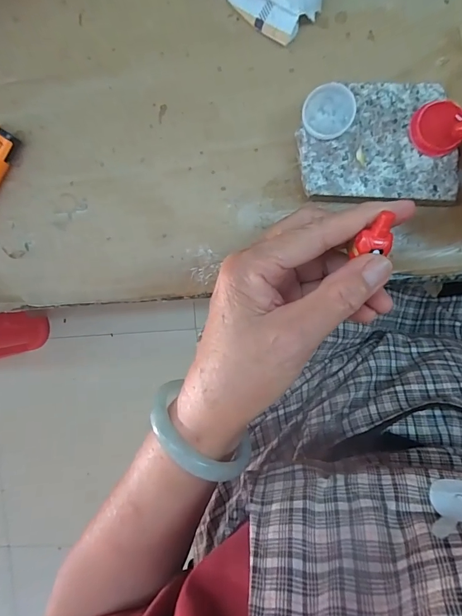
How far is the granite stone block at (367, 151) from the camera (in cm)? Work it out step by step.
Endpoints: (297, 151), (457, 151)
Physical size ≈ 9.1 cm
Size in the image = 457 - 297 = 160 px
Focal length ≈ 370 px
Depth = focal length * physical size / size in the image = 370 * 9.1 / 160 = 21.0 cm
